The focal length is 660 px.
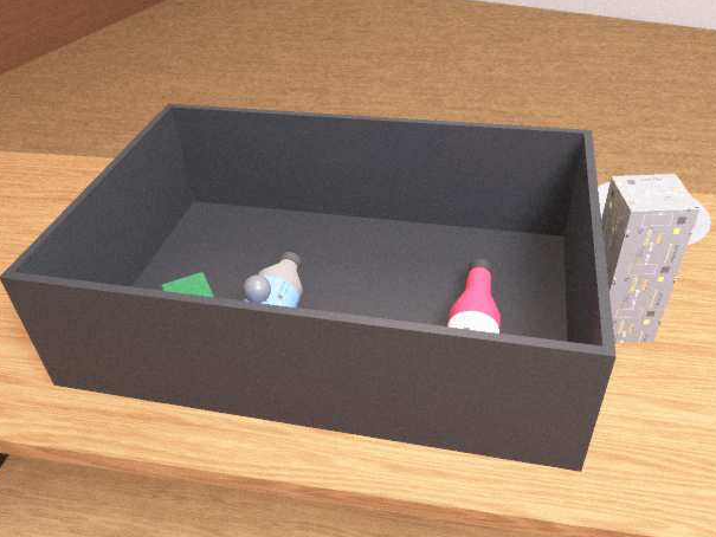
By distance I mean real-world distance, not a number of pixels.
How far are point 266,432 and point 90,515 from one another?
33.96 inches

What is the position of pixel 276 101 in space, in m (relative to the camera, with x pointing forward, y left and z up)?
(2.830, 0.356, 0.727)

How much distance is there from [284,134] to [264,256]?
0.18m

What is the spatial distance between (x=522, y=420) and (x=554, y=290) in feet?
0.92

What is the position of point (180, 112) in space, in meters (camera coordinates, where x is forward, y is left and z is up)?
(0.959, 0.262, 0.229)

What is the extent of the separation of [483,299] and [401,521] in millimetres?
733

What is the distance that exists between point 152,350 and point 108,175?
0.852 ft

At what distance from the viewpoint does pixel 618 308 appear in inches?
29.72

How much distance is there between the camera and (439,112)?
2680mm

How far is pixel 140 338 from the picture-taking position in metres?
0.68

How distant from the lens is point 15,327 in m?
0.86

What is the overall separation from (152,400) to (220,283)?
0.675ft

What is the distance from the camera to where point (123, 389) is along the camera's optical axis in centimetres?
75.1

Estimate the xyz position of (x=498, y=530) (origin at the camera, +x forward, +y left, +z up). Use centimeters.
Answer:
(130.6, -27.8, -51.7)

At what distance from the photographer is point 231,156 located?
3.248 feet

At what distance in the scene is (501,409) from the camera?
63.0cm

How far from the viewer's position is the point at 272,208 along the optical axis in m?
1.04

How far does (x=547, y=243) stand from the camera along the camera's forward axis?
0.94 meters
